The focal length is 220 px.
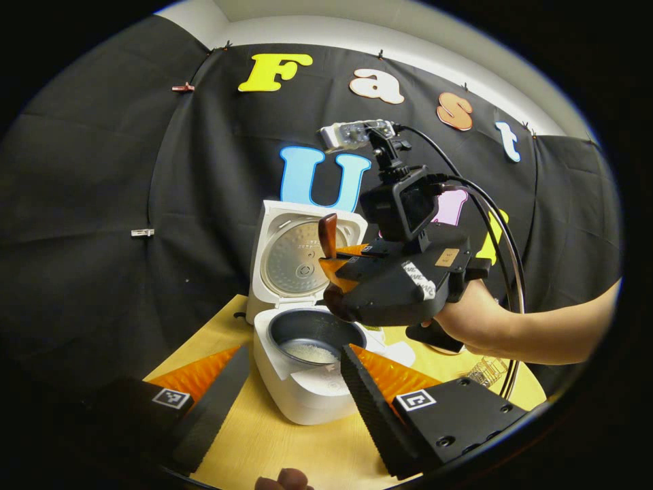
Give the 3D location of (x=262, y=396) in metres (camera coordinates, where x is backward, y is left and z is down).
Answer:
(-0.333, 0.117, 0.356)

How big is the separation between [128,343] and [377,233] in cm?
115.4

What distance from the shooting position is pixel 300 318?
1.627 ft

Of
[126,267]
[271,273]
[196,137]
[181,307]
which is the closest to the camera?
[271,273]

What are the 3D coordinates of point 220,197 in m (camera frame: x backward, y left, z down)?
(-0.718, 0.387, -0.204)

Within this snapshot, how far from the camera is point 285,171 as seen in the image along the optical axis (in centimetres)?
72.7

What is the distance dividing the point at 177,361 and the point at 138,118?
3.024ft

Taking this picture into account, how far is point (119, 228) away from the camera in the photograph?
1.672ft

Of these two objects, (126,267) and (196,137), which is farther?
(196,137)

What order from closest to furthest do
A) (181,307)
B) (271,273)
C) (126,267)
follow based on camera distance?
1. (271,273)
2. (126,267)
3. (181,307)

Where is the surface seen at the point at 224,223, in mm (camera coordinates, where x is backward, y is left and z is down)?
(-739, 373, -93)

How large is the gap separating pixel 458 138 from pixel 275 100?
2.545 feet

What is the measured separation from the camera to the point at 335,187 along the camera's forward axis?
749 mm

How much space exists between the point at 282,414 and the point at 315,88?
1.15 metres

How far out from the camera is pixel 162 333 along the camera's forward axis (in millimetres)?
752

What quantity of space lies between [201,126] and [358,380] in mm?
978

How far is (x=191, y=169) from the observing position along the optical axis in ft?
2.23

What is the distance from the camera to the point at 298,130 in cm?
69.9

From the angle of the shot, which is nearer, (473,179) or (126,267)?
(126,267)

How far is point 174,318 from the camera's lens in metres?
0.78

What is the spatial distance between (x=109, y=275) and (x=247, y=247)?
56.4cm

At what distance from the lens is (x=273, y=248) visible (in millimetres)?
415

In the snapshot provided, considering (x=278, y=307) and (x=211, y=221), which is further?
(x=211, y=221)
